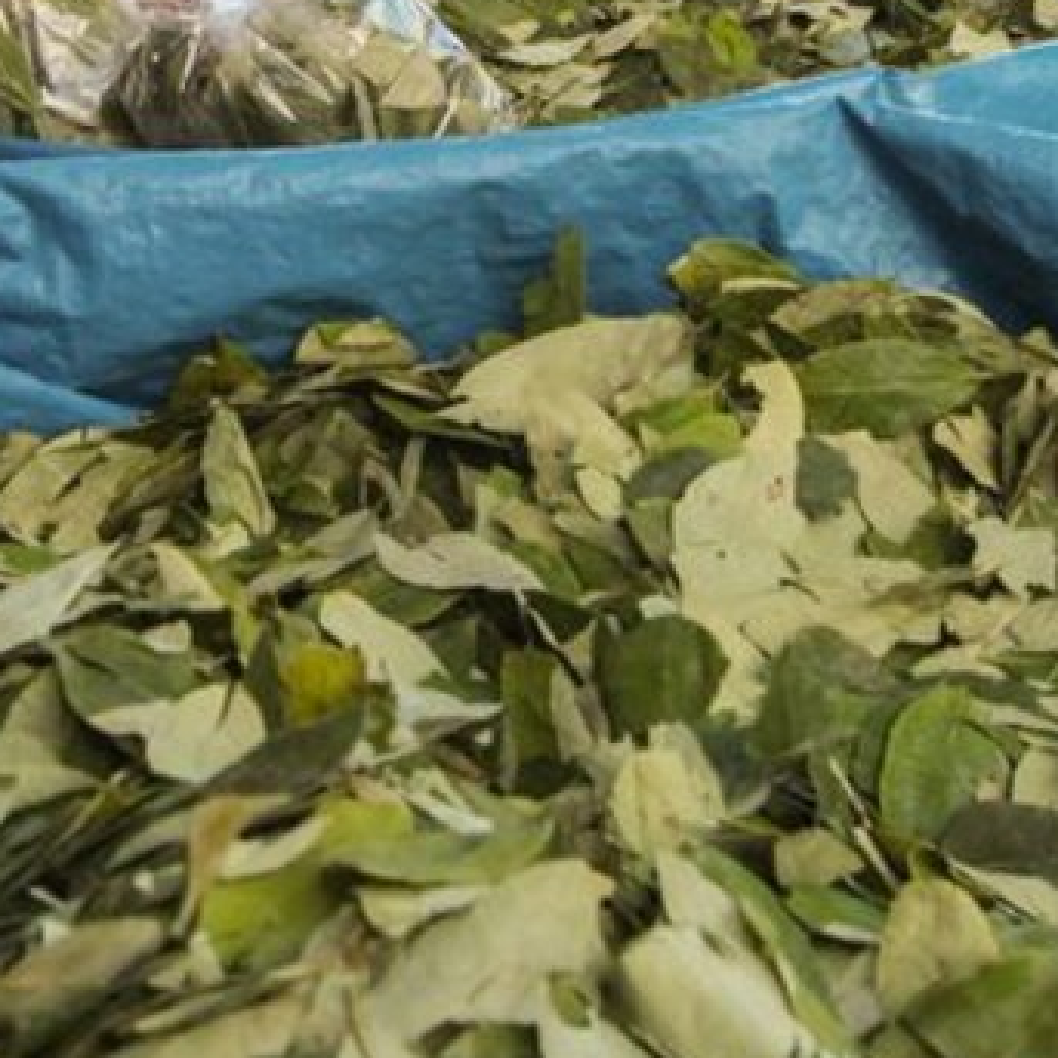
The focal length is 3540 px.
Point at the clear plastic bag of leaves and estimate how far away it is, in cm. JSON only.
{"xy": [300, 60], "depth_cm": 212.1}
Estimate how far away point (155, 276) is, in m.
2.019
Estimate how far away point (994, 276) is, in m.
2.065
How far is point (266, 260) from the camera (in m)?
2.013
